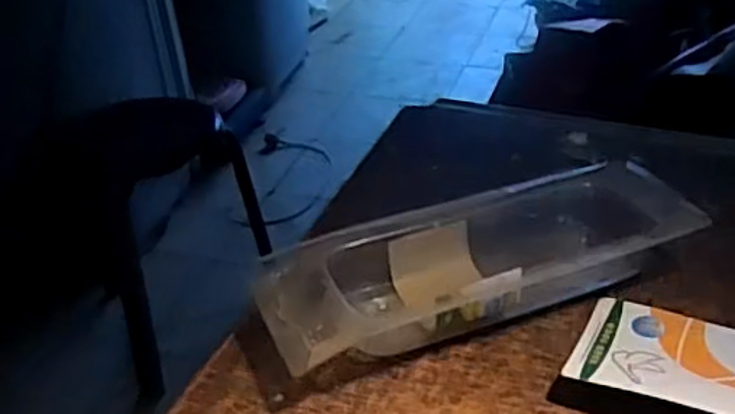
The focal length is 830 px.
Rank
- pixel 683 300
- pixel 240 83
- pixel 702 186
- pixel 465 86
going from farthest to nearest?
pixel 465 86 > pixel 240 83 > pixel 702 186 > pixel 683 300

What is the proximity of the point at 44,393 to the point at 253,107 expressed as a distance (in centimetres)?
106.1

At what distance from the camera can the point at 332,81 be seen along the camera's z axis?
2.815 m

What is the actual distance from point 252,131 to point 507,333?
6.727 ft

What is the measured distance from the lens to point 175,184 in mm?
2096

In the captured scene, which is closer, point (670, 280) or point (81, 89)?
point (670, 280)

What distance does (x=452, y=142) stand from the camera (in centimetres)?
61.7

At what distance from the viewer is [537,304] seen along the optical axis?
46.2 cm

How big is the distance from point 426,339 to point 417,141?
216 millimetres

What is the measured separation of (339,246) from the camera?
44.4 centimetres

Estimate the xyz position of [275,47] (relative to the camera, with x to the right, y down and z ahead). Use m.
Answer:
(-0.285, -0.501, 2.628)

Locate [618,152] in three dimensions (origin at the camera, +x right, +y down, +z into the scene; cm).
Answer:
(18.8, -4.1, 60.6)

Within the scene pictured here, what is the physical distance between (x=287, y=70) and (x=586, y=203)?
232.6 centimetres

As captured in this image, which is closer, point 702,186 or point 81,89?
point 702,186

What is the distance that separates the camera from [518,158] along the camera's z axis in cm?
60.2

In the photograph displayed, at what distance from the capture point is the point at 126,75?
190.3cm

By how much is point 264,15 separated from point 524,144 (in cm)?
201.0

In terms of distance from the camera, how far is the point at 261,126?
2.453m

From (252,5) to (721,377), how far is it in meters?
2.220

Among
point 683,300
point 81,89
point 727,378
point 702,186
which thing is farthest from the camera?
point 81,89

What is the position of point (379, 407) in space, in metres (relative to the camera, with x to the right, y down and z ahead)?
(0.006, 0.097, 0.403)

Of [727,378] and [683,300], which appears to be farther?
[683,300]

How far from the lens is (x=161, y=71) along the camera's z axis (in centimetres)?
201.1
